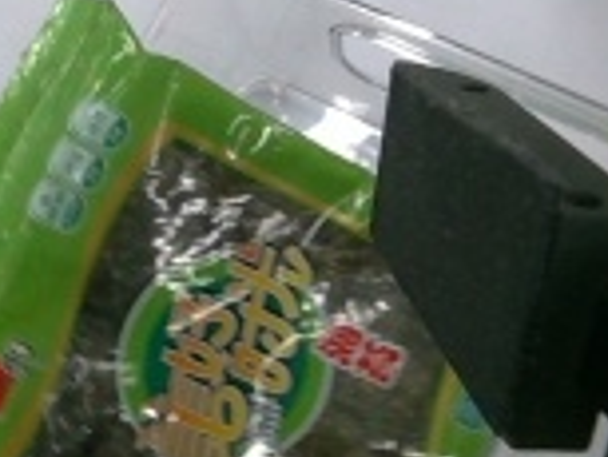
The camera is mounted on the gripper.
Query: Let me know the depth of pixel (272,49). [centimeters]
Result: 27.4 cm
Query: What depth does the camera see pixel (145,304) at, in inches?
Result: 7.4 in
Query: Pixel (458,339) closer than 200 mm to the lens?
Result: yes
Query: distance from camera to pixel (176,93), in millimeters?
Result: 187 mm
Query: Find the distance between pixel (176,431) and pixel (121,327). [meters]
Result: 0.026 m
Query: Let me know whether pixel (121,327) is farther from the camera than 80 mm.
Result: yes
